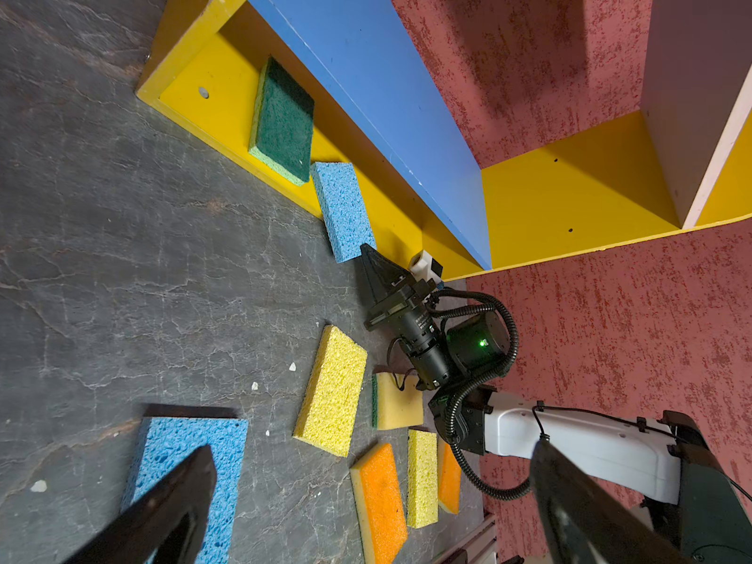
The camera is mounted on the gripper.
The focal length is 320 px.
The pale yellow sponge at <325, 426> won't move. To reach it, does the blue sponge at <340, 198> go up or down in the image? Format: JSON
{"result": "down"}
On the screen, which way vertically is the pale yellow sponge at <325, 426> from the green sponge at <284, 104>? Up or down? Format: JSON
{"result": "down"}
